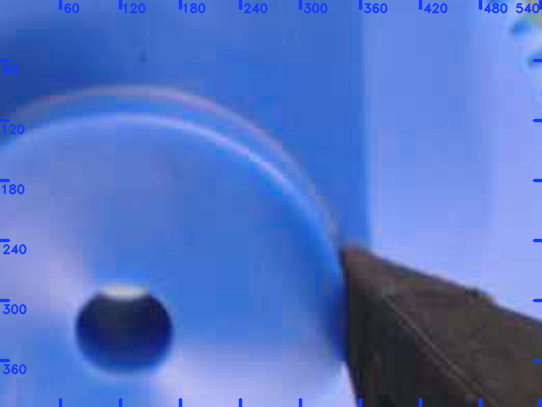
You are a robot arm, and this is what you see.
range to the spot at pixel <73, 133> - 14.6cm.
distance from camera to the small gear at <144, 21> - 16.0cm.
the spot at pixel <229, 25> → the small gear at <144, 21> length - 1.0cm.
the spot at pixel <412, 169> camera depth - 16.8cm.
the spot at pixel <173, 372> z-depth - 15.5cm.
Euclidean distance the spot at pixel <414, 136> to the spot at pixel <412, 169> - 0.4cm.
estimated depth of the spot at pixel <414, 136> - 16.7cm.
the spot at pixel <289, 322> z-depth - 15.4cm.
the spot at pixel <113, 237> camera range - 15.0cm.
